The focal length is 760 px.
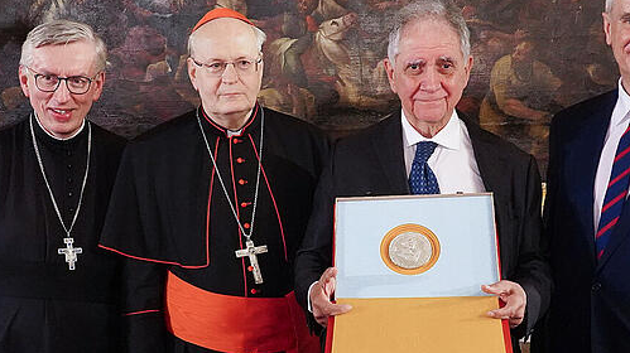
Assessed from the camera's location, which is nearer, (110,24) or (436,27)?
(436,27)

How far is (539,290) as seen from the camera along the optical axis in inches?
79.3

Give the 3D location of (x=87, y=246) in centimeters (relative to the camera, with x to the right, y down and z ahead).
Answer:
(-76, 24, 256)

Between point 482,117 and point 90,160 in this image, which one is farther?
point 482,117

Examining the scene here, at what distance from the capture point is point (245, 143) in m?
2.47

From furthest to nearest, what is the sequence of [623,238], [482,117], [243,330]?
[482,117]
[243,330]
[623,238]

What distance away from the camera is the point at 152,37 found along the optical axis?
11.8 ft

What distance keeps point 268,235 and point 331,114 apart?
4.03ft

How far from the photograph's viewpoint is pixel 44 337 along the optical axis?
2.54m

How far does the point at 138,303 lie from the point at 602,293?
140 cm

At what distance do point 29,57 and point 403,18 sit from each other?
126 centimetres

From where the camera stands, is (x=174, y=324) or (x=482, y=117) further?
(x=482, y=117)

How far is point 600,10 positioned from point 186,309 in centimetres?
221

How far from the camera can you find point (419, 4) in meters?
2.14

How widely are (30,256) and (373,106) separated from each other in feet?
5.38

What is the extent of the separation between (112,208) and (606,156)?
1516 millimetres

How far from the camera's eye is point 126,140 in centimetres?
268

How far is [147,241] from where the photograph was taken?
2.41 m

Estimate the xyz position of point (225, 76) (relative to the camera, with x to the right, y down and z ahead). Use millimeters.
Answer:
(-276, -309, 2366)

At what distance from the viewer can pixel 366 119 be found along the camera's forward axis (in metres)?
3.50

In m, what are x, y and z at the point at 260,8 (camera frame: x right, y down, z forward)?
(-0.25, -0.77, 3.51)

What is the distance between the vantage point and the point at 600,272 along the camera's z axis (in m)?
2.04

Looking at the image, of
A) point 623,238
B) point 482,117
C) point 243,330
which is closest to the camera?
point 623,238
